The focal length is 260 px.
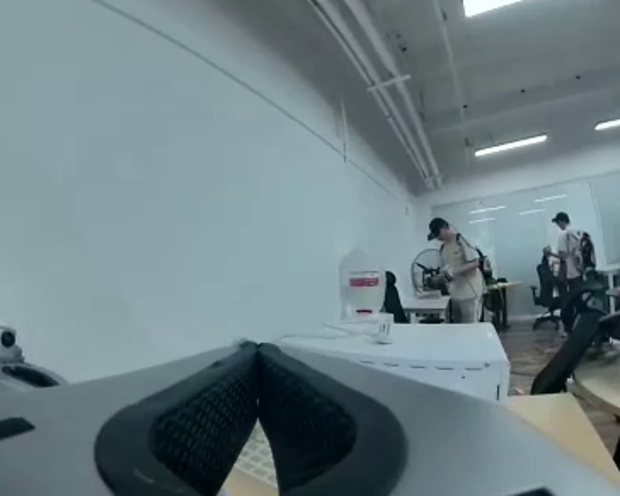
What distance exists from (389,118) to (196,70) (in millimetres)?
2269

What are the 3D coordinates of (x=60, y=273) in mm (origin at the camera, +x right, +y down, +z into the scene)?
(-657, 89, 493)

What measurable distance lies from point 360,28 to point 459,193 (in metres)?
4.341

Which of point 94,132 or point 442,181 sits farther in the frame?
point 442,181

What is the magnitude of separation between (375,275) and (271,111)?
4.174ft

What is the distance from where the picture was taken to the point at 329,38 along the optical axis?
2147 mm

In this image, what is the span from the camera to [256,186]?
1.214 metres

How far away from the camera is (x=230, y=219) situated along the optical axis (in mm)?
1057

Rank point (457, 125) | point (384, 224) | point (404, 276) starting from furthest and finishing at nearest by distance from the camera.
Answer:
point (457, 125), point (404, 276), point (384, 224)

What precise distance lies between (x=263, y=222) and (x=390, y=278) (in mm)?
1732

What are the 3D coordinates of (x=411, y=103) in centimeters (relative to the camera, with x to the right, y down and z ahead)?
(109.3, -144.3, 238.5)

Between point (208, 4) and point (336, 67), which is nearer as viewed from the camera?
point (208, 4)

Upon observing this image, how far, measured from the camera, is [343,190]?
2.135 meters

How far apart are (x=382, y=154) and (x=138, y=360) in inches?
143.57

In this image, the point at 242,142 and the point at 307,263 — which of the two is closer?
the point at 242,142

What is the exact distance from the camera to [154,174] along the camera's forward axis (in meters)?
0.752

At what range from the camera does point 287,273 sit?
1372 millimetres

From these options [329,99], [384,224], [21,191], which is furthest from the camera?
[384,224]

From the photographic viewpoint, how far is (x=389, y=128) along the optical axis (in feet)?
13.021

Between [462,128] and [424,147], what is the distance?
1903 millimetres

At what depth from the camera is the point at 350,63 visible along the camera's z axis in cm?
253.1

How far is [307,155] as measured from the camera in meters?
1.668

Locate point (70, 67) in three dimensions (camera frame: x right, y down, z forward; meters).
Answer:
(-0.732, -0.566, 0.468)
